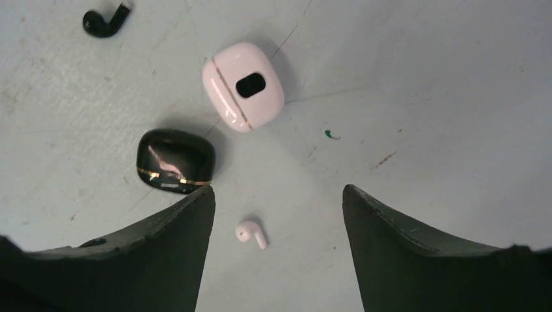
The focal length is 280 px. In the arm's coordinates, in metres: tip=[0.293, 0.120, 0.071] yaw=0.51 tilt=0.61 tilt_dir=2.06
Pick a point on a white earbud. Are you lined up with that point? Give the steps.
White earbud: at (248, 229)
Spot straight below the gripper: (277, 157)
Error right in the image: about -0.024 m
Error up in the image: about -0.057 m
Image right, in the arm's axes = (cos(yaw), sin(yaw)) = (cos(0.51), sin(0.51)) = (0.873, 0.488)
Image up, in the arm's axes = (-sin(yaw), cos(yaw)) = (-0.488, 0.873)
Move = error right * image right + error up * image up = -0.024 * (0.873, 0.488) + (-0.057) * (-0.488, 0.873) = (0.007, -0.061) m
New position = tip + move = (0.293, 0.120) + (0.007, -0.061) = (0.300, 0.059) m
Length of the move = sqrt(0.007^2 + (-0.061)^2) = 0.061 m
Lined up (within 0.02 m)? 0.061 >= 0.02, so no
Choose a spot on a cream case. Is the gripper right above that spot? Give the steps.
Cream case: at (242, 84)
Spot straight below the gripper: (277, 157)
Error right in the image: about -0.020 m
Error up in the image: about 0.054 m
Image right, in the arm's axes = (cos(yaw), sin(yaw)) = (cos(0.51), sin(0.51)) = (0.873, 0.488)
Image up, in the arm's axes = (-sin(yaw), cos(yaw)) = (-0.488, 0.873)
Move = error right * image right + error up * image up = -0.020 * (0.873, 0.488) + 0.054 * (-0.488, 0.873) = (-0.044, 0.037) m
New position = tip + move = (0.293, 0.120) + (-0.044, 0.037) = (0.249, 0.157) m
Length of the move = sqrt((-0.044)^2 + 0.037^2) = 0.057 m
Lined up (within 0.02 m)? 0.057 >= 0.02, so no
